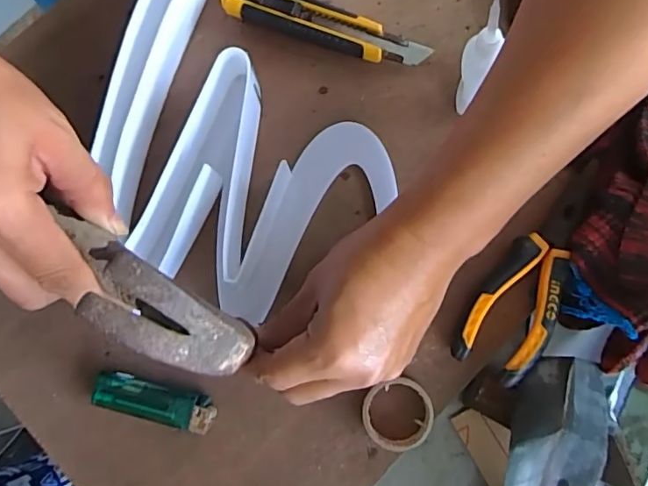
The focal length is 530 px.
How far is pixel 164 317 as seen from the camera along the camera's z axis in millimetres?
231

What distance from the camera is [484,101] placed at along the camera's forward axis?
0.887 feet

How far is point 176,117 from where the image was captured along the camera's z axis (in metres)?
0.407

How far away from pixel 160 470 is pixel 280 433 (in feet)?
0.266

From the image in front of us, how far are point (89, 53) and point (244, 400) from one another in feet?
0.935

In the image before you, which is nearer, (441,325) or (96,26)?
(441,325)

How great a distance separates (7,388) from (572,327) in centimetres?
38.7

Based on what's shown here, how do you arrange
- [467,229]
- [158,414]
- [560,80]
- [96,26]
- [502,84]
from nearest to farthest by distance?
[560,80] < [502,84] < [467,229] < [158,414] < [96,26]

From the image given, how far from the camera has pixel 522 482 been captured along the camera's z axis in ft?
1.050

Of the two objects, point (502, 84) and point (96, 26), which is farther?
point (96, 26)

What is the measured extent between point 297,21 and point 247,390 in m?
0.263

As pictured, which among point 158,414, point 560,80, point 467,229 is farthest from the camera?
point 158,414

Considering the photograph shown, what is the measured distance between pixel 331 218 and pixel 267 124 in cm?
8.6

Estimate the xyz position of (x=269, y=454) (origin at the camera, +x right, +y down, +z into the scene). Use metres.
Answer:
(-0.035, 0.138, 0.356)

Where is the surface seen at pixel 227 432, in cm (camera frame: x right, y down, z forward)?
(-6.3, 12.5, 35.8)

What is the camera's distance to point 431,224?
281mm

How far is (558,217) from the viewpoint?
34.8 cm

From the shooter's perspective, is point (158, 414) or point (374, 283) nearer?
point (374, 283)

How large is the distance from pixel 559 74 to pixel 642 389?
0.219m

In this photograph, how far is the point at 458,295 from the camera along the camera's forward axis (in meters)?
0.351

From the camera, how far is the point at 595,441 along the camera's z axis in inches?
12.46

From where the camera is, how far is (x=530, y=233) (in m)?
0.348

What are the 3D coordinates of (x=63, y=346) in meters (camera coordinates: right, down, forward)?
(-0.177, 0.070, 0.373)
